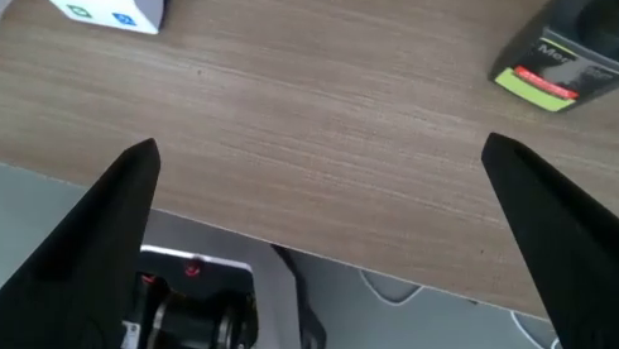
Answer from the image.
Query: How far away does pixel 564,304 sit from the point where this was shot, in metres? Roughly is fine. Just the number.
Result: 0.09
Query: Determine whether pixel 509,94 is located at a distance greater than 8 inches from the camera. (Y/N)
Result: Y
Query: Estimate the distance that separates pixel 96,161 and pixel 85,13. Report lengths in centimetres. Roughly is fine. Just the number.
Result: 14
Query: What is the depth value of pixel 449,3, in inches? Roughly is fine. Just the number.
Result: 14
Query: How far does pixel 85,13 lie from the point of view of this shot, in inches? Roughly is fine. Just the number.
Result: 14
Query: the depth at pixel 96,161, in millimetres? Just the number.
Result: 368
